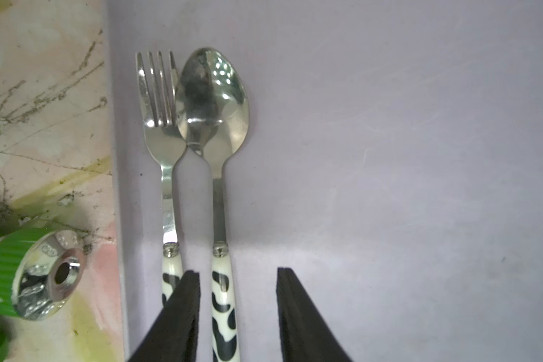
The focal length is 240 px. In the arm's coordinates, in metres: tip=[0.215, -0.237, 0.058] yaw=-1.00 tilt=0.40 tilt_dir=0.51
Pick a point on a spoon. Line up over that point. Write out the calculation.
Spoon: at (212, 112)
Going straight down, the gripper lands at: (237, 233)
Gap right in the picture: about -0.013 m
Gap up in the picture: about 0.065 m
Picture right, in the arm's axes = (cos(yaw), sin(yaw)) = (cos(-1.00), sin(-1.00)) = (0.540, -0.841)
Picture up, in the arm's axes = (-sin(yaw), cos(yaw)) = (0.841, 0.540)
Move = gap right * picture right + gap up * picture up = -0.013 * (0.540, -0.841) + 0.065 * (0.841, 0.540) = (0.048, 0.046) m
New position = tip + move = (0.215, -0.237) + (0.048, 0.046) = (0.263, -0.191) m
Length of the move = sqrt(0.048^2 + 0.046^2) = 0.066 m
Lined up before the move (within 0.02 m)? 0.066 >= 0.02, so no
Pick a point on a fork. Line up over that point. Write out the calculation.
Fork: at (165, 141)
Going straight down, the gripper lands at: (237, 233)
Gap right in the picture: about -0.040 m
Gap up in the picture: about 0.051 m
Picture right, in the arm's axes = (cos(yaw), sin(yaw)) = (cos(-1.00), sin(-1.00)) = (0.540, -0.841)
Picture up, in the arm's axes = (-sin(yaw), cos(yaw)) = (0.841, 0.540)
Move = gap right * picture right + gap up * picture up = -0.040 * (0.540, -0.841) + 0.051 * (0.841, 0.540) = (0.021, 0.061) m
New position = tip + move = (0.215, -0.237) + (0.021, 0.061) = (0.236, -0.176) m
Length of the move = sqrt(0.021^2 + 0.061^2) = 0.065 m
Lined up before the move (within 0.02 m)? 0.065 >= 0.02, so no
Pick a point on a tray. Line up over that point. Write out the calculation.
Tray: at (406, 50)
Going straight down, the gripper lands at: (237, 233)
Gap right in the picture: about 0.092 m
Gap up in the picture: about 0.097 m
Picture right, in the arm's axes = (cos(yaw), sin(yaw)) = (cos(-1.00), sin(-1.00)) = (0.540, -0.841)
Picture up, in the arm's axes = (-sin(yaw), cos(yaw)) = (0.841, 0.540)
Move = gap right * picture right + gap up * picture up = 0.092 * (0.540, -0.841) + 0.097 * (0.841, 0.540) = (0.131, -0.025) m
New position = tip + move = (0.215, -0.237) + (0.131, -0.025) = (0.346, -0.262) m
Length of the move = sqrt(0.131^2 + (-0.025)^2) = 0.133 m
Lined up before the move (within 0.02 m)? 0.133 >= 0.02, so no
